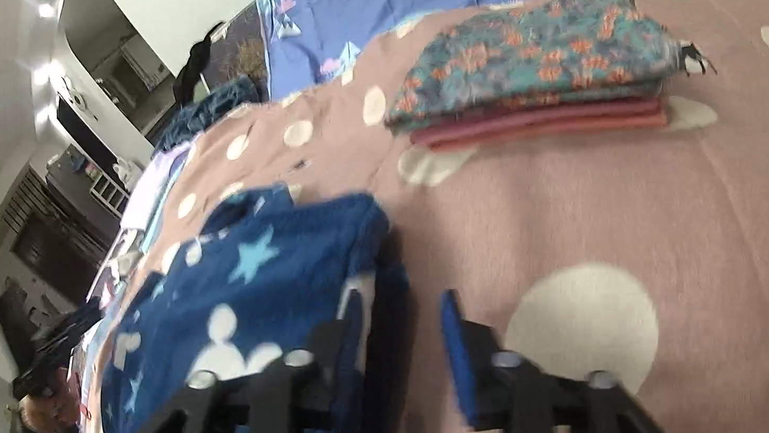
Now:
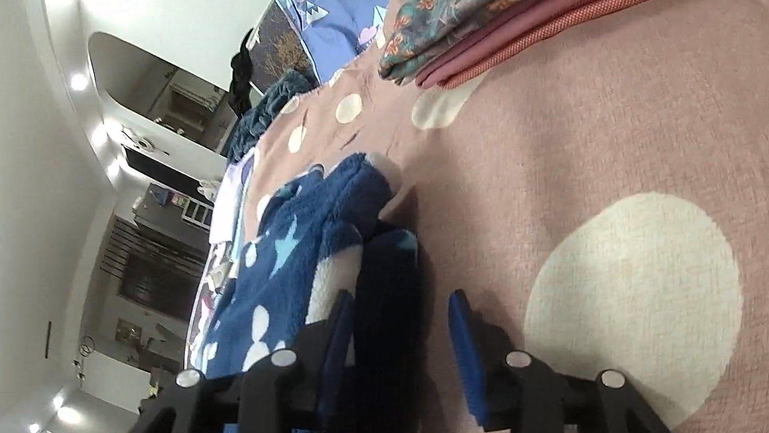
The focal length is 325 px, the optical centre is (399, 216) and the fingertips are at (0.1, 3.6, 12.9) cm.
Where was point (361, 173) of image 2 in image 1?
[372, 211]
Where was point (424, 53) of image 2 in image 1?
[430, 119]
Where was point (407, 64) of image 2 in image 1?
[411, 122]
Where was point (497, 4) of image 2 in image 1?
[509, 102]
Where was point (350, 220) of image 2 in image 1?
[367, 249]
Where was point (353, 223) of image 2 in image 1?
[368, 252]
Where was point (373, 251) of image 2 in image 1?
[381, 278]
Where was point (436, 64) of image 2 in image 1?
[433, 129]
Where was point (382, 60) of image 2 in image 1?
[387, 110]
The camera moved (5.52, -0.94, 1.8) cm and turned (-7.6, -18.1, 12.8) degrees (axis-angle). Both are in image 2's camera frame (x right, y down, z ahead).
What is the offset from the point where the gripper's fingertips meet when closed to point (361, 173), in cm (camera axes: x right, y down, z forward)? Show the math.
Same point in image 1: (372, 211)
Lens distortion: small
Corrected for the turn = (372, 211) rotated by (7.6, 18.1, -12.8) degrees = (470, 161)
Shift in x = 470 - 361 = 109 px
Pixels from centre = 470 - 399 = 71 px
Depth = (focal length * move right - pixels from centre * move ahead) / shift = (325 * 5.52 - 71 * 1.8) / 109 = (1794 - 127.8) / 109 = 1666.2 / 109 = 15.3 cm
Right of the camera = (x - centre x) * depth / focal length = (361 - 399) * 15.3 / 325 = -1.8 cm
Down from the camera = (y - centre y) * depth / focal length = (173 - 216) * 15.3 / 325 = -2.0 cm
Offset = (right, down, depth) - fingertips = (-1.8, -2.0, 15.3) - (0.1, 3.6, 12.9) = (-1.9, -5.6, 2.4) cm
Would closing now pinch that exact spot? no
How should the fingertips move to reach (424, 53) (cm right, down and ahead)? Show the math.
Same point in image 1: (430, 119)
Lens distortion: large, but it mostly cancels out here
Corrected for the turn = (430, 119) rotated by (7.6, 18.1, -12.8) degrees = (513, 43)
Shift in x = 513 - 424 = 89 px
Pixels from centre = 513 - 399 = 114 px
Depth = (focal length * move right - pixels from centre * move ahead) / shift = (325 * 5.52 - 114 * 1.8) / 89 = (1794 - 205.2) / 89 = 1588.8 / 89 = 17.9 cm
Right of the camera: about 1.5 cm
Down from the camera: about -9.9 cm
Offset = (right, down, depth) - fingertips = (1.5, -9.9, 17.9) - (0.1, 3.6, 12.9) = (1.4, -13.5, 5.0) cm
Would closing now pinch that exact spot? no
